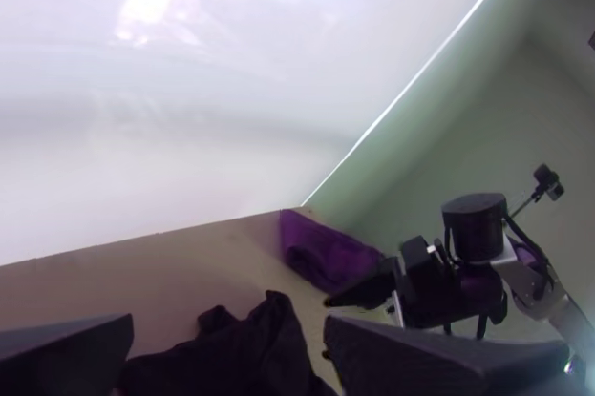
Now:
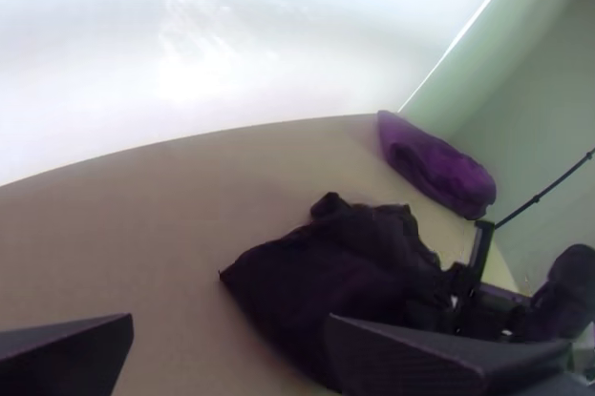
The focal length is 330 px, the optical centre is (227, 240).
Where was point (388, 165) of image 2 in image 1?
[286, 266]
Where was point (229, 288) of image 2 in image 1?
[126, 394]
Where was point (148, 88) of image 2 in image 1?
[62, 190]
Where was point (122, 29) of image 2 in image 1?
[40, 136]
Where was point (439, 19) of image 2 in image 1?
[354, 111]
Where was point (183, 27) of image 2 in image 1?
[97, 135]
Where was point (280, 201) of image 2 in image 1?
[175, 311]
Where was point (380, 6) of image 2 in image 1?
[293, 106]
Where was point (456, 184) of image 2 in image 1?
[353, 279]
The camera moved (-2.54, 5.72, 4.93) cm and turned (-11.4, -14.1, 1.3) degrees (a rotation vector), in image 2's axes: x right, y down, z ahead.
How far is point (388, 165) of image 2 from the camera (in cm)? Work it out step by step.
In image 1: (286, 266)
Lens distortion: too large to triangulate
Depth by eye ≈ 53.2 cm
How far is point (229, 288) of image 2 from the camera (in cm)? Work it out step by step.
In image 1: (126, 394)
Lens distortion: too large to triangulate
Depth by eye ≈ 33.1 cm
